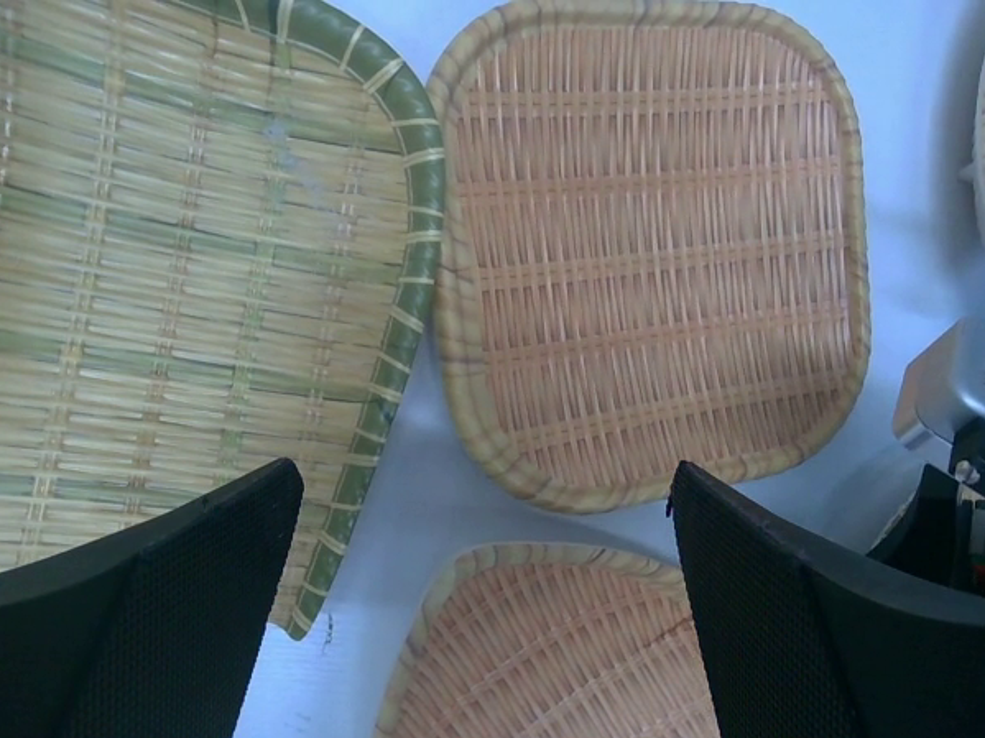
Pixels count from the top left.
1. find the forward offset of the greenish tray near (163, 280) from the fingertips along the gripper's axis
8.4 centimeters.
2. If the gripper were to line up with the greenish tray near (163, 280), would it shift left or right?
Left.
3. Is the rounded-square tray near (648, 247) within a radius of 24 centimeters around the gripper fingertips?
Yep.
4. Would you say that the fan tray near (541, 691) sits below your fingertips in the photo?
Yep.
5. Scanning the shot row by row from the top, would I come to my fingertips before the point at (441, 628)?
Yep.
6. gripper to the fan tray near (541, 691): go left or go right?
Right.
